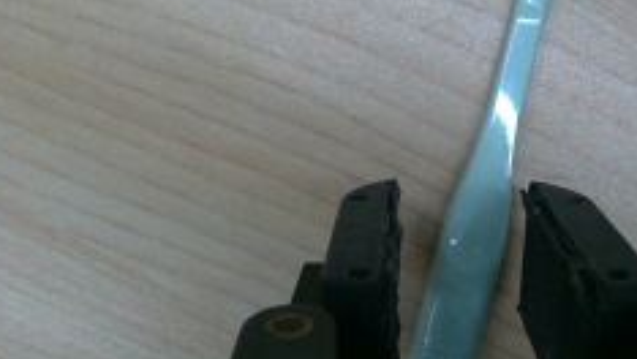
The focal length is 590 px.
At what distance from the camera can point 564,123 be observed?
11.0 centimetres

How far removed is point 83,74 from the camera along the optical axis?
0.126m

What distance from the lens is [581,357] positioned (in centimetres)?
6.9

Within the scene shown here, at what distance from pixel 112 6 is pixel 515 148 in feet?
0.274

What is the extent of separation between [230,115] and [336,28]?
0.089 feet

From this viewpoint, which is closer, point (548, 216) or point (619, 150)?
point (548, 216)

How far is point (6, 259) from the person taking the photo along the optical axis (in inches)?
5.21

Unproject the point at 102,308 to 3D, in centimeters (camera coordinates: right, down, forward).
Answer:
(-4.4, 2.7, 13.0)

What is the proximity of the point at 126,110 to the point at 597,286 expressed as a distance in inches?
3.76

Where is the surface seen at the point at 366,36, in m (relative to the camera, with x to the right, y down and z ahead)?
(0.010, -0.028, 0.115)

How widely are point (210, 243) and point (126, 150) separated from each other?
0.082 ft

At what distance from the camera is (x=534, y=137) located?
0.111 meters

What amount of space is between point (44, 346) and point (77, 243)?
24 mm

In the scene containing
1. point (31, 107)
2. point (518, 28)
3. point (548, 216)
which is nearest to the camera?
point (548, 216)

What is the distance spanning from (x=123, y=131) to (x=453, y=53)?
6.7cm

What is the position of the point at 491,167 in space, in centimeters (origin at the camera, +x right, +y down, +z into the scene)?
(3.3, -0.2, 10.8)

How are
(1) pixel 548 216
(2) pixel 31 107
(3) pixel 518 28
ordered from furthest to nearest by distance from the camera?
1. (2) pixel 31 107
2. (3) pixel 518 28
3. (1) pixel 548 216

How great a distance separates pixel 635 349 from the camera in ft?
0.216

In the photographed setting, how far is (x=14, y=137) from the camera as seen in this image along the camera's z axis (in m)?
0.130

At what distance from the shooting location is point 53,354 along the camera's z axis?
133 mm

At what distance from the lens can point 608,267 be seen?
6.8 cm

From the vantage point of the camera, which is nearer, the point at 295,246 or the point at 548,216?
the point at 548,216
